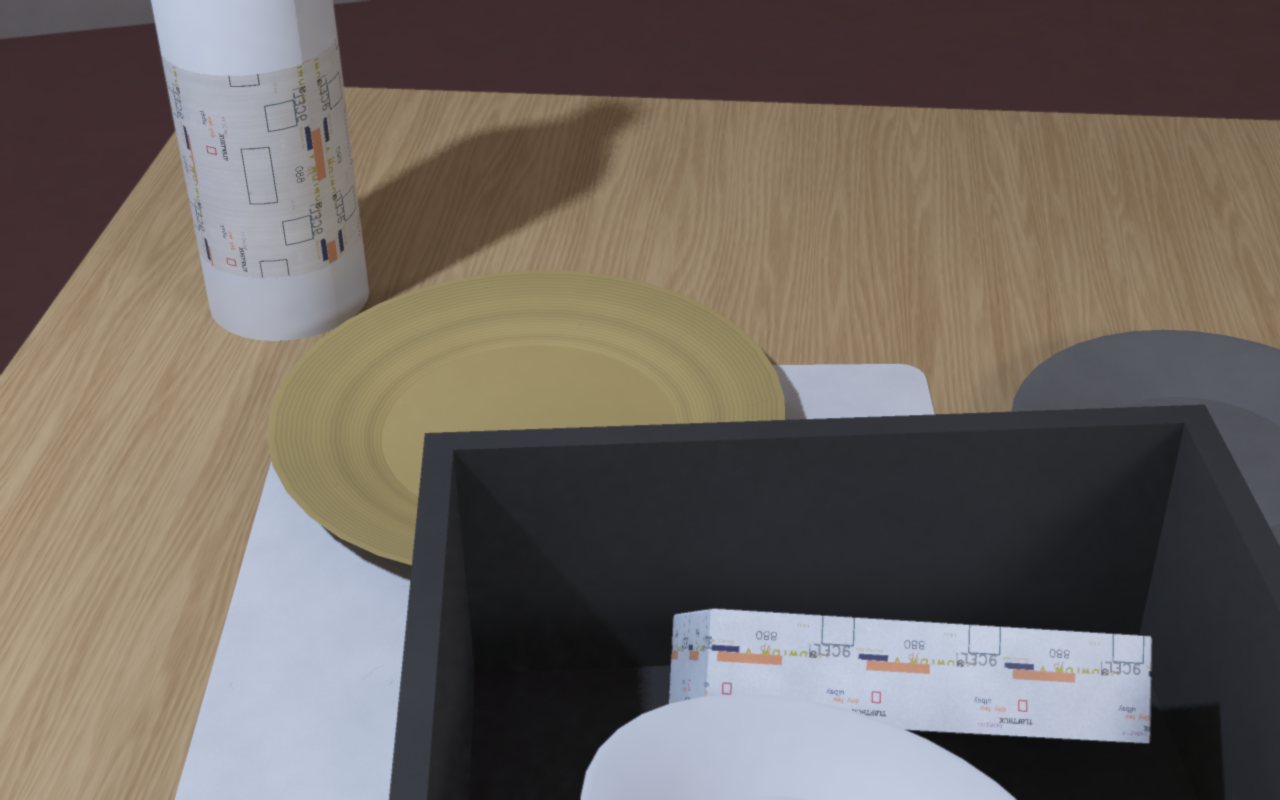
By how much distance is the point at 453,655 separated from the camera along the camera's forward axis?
0.614 m

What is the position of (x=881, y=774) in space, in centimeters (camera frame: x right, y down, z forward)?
(7.9, 12.3, 56.3)

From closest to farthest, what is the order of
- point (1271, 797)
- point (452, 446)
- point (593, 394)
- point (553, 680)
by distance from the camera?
1. point (1271, 797)
2. point (452, 446)
3. point (553, 680)
4. point (593, 394)

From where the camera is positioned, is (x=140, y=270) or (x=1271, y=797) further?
(x=140, y=270)

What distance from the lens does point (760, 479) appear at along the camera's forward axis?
659mm

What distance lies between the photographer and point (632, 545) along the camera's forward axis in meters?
0.675

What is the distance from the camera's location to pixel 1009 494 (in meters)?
0.668

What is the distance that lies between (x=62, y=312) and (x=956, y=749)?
1.818 ft

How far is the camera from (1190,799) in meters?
0.653

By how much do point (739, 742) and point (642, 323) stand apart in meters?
0.382

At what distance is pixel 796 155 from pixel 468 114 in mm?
223

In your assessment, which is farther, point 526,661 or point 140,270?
point 140,270

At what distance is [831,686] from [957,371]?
1.130ft

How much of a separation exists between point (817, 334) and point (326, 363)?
260mm

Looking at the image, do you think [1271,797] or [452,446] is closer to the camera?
[1271,797]

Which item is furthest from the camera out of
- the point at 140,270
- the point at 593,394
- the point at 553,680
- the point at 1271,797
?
the point at 140,270

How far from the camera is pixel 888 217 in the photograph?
3.353 feet

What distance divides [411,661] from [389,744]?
145mm

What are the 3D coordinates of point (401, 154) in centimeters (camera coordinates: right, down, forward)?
(-15.2, -15.7, 109.6)

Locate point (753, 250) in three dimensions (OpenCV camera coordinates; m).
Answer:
(0.066, -0.087, 0.993)

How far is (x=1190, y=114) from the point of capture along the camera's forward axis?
3063 mm

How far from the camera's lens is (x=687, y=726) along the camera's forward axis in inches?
21.87

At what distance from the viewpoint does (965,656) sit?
58.9 cm
